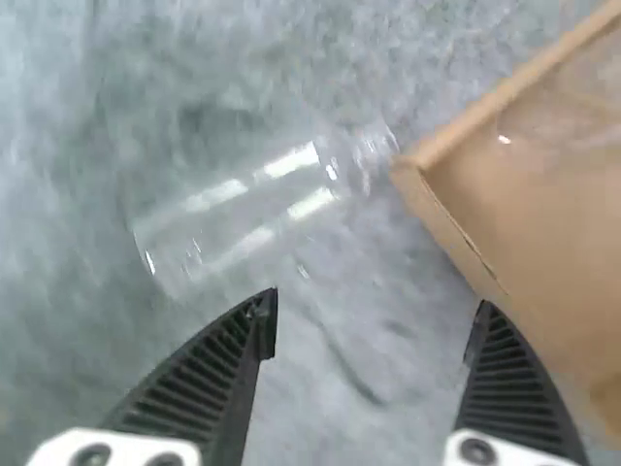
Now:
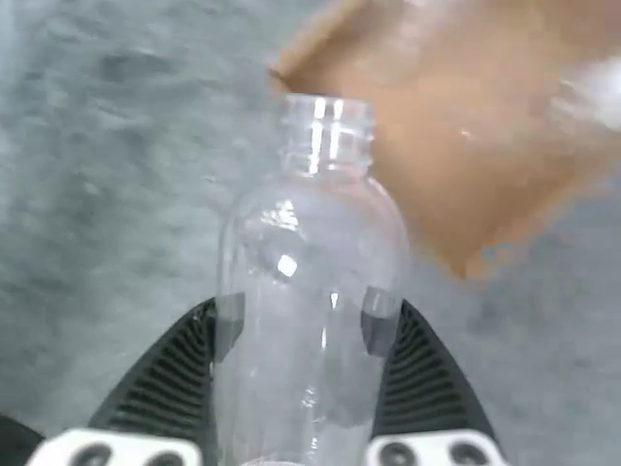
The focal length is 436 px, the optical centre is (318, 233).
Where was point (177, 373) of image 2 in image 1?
on the gripper
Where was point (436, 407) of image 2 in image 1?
on the gripper
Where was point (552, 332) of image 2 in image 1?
out of view
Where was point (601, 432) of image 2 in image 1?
out of view
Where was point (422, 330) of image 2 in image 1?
on the gripper
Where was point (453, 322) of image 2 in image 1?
hidden
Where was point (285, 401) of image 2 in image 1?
out of view
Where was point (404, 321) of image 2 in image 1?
on the gripper
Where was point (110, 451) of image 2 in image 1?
on the gripper
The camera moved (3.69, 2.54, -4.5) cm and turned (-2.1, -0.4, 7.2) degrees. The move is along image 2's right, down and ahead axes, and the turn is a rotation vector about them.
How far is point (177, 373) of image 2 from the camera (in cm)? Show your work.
Same point in image 1: it moves with the camera, so can't triangulate
Depth ≈ 9.5 cm
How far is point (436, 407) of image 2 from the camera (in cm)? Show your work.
Same point in image 1: it moves with the camera, so can't triangulate
Depth ≈ 8.8 cm
